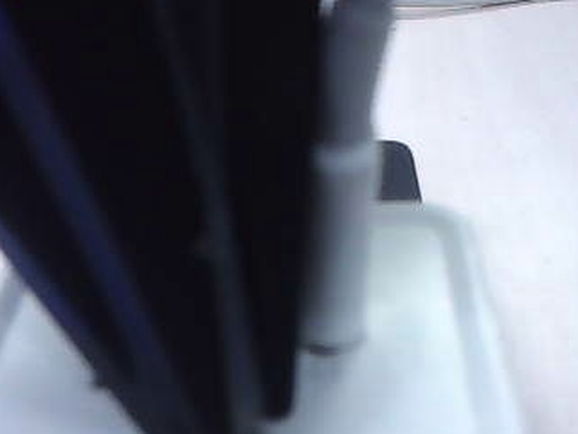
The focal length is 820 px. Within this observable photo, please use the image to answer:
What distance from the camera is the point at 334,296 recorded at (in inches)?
2.68

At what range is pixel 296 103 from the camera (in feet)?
0.202

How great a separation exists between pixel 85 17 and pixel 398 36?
28.2 cm

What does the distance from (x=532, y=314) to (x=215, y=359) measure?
15.4 cm

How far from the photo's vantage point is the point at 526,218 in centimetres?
23.1

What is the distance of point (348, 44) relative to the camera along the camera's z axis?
0.063m

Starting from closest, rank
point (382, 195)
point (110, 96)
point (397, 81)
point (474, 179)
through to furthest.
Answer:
point (110, 96)
point (382, 195)
point (474, 179)
point (397, 81)

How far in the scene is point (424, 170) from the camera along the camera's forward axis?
9.94 inches

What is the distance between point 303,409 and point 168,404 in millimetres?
11

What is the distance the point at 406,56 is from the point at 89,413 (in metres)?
0.252

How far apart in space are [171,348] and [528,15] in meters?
0.299

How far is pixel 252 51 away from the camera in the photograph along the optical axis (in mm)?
59

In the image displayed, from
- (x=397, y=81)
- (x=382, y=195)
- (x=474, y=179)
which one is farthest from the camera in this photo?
(x=397, y=81)

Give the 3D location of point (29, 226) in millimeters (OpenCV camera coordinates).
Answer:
(-18, 1, 60)

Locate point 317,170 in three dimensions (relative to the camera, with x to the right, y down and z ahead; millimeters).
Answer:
(2, -4, 65)

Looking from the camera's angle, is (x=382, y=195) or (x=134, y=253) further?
(x=382, y=195)

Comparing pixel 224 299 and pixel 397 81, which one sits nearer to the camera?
pixel 224 299

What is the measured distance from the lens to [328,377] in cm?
7.2

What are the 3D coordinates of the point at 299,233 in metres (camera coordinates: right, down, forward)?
(0.001, 0.001, 0.061)

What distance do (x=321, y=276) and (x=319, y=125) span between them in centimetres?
1.2

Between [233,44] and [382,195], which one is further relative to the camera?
[382,195]

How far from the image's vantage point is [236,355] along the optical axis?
6.4cm

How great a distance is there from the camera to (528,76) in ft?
0.951
